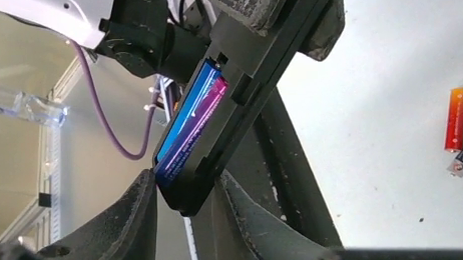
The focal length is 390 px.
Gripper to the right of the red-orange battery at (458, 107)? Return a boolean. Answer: false
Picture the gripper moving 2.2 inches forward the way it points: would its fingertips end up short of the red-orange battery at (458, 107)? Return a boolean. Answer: true
